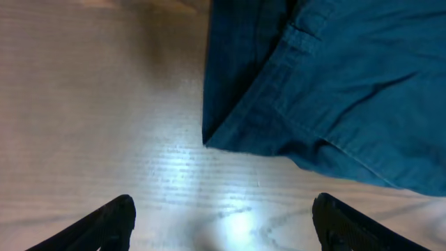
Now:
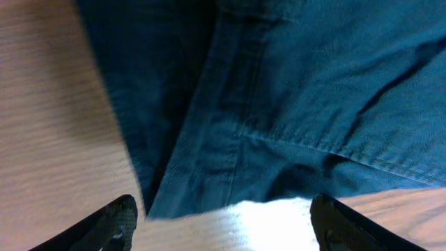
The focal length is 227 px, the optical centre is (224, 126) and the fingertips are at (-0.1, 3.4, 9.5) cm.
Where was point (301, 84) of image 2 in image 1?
[310, 89]
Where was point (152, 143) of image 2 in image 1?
[217, 104]
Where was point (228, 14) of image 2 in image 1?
[285, 42]
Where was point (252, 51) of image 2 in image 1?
[290, 63]
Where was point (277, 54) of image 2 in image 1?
[301, 70]
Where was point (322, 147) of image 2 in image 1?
[315, 131]
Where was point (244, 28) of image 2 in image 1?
[289, 51]
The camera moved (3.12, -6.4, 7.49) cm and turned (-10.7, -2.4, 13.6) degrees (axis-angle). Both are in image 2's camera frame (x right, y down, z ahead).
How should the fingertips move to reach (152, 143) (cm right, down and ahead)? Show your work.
Match in image 1: (217, 104)
Lens distortion: small
Without the rotation = (217, 104) rotated by (10.7, 2.4, -13.6) degrees = (216, 62)
Parallax in y = 62 − 143 = -81 px
Pixels from centre = 62 − 126 = -64 px
Depth = (focal length × move down − pixels from centre × move ahead) / parallax = (227 × (-6.4) − (-64) × 7.49) / (-81) = (-1452.8 − (-479.36)) / (-81) = -973.44 / (-81) = 12.0 cm
Right of the camera = (x − centre x) × depth / focal length = (152 − 224) × 12.0 / 227 = -3.8 cm
Down from the camera = (y − centre y) × depth / focal length = (143 − 126) × 12.0 / 227 = 0.9 cm
Offset = (right, down, depth) − fingertips = (-3.8, 0.9, 12.0) − (-0.1, 3.4, 9.5) = (-3.7, -2.5, 2.5) cm
Is that point where the fingertips would close? no
